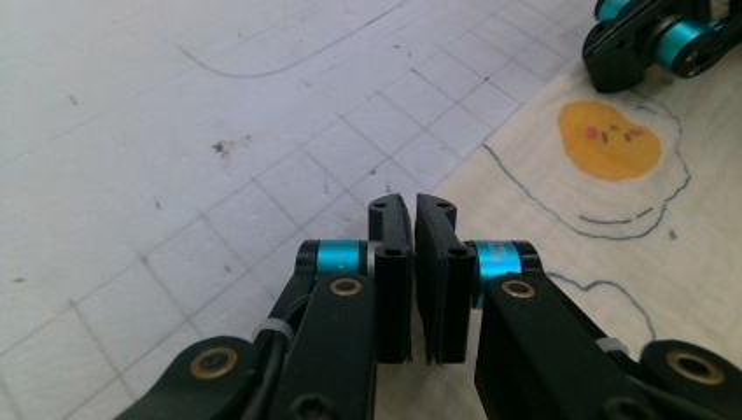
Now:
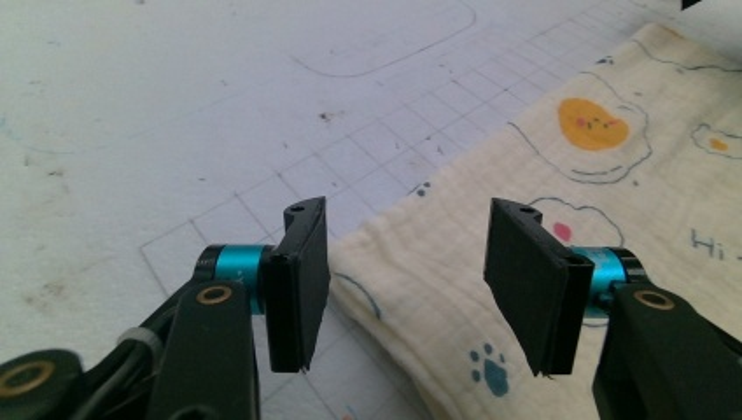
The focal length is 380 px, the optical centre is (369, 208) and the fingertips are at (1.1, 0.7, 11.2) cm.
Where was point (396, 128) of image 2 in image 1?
[326, 159]
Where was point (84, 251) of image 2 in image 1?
out of view
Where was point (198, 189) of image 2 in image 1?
[11, 298]
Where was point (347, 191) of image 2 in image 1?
[246, 279]
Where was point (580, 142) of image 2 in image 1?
[592, 166]
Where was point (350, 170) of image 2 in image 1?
[254, 240]
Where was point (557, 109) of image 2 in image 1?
[557, 115]
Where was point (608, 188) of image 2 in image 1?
[631, 245]
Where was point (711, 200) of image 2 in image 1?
out of view
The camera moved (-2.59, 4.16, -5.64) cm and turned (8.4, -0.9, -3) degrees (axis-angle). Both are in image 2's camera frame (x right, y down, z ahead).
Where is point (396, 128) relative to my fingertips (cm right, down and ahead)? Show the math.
In image 1: (326, 159)
Lens distortion: small
With the camera's turn undone = (326, 159) rotated by (-8.4, 0.9, 3) degrees = (334, 213)
Parallax in y = 213 − 128 = 85 px
Pixels from centre = 213 − 208 = 5 px
Depth = (focal length × move down − pixels from centre × move ahead) ÷ parallax = (380 × 4.16 − 5 × (-5.64)) ÷ 85 = (1580.8 − (-28.2)) ÷ 85 = 1609 ÷ 85 = 18.9 cm
Right of the camera = (x − centre x) × depth ÷ focal length = (396 − 369) × 18.9 ÷ 380 = 1.3 cm
Down from the camera = (y − centre y) × depth ÷ focal length = (128 − 208) × 18.9 ÷ 380 = -4.0 cm
From the fingertips = (right, down, depth) − fingertips = (1.3, -4.0, 18.9) − (1.1, 0.7, 11.2) = (0.2, -4.7, 7.7) cm
Would the fingertips close on that exact spot? no
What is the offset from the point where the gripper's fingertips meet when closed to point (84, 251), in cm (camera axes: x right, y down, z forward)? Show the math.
In image 1: out of view, so can't triangulate
Depth by eye ≈ 13.2 cm
Right of the camera = (x − centre x) × depth ÷ focal length = (84 − 369) × 13.2 ÷ 380 = -9.9 cm
Down from the camera = (y − centre y) × depth ÷ focal length = (251 − 208) × 13.2 ÷ 380 = 1.5 cm
From the fingertips = (right, down, depth) − fingertips = (-9.9, 1.5, 13.2) − (1.1, 0.7, 11.2) = (-11.0, 0.8, 2.0) cm
Would the fingertips close on that exact spot? no
